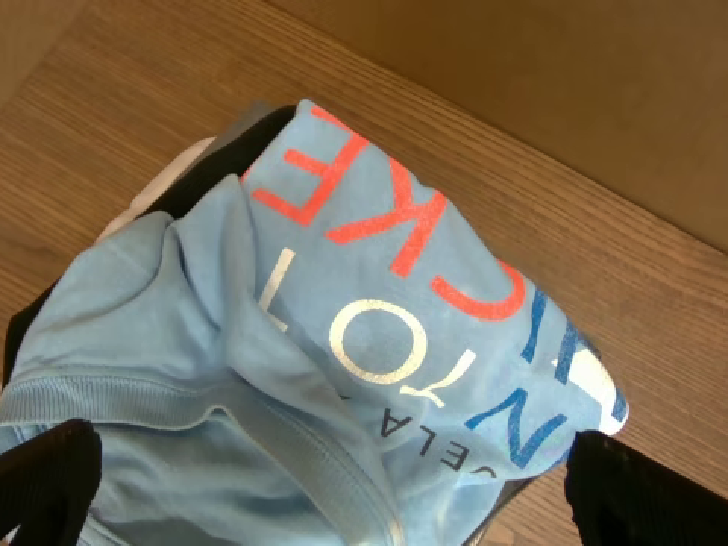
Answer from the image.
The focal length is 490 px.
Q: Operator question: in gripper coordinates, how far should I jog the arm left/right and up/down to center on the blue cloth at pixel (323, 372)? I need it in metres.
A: 0.004 left, 0.050 down
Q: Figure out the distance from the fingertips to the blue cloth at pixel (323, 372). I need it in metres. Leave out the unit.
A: 0.103
